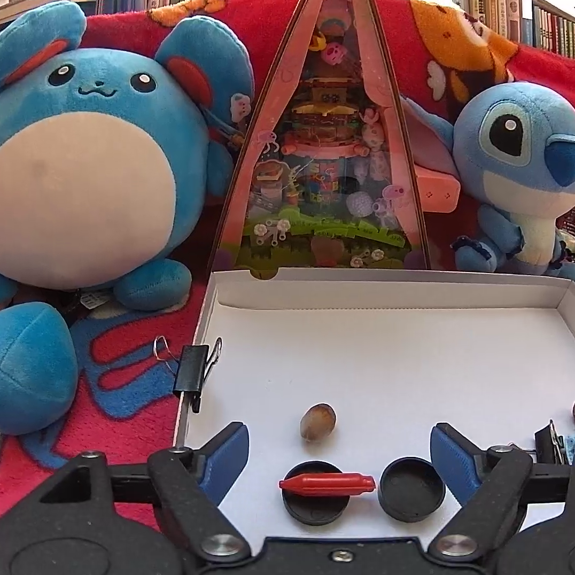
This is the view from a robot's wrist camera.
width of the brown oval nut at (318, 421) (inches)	0.9
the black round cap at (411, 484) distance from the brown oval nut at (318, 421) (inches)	2.3
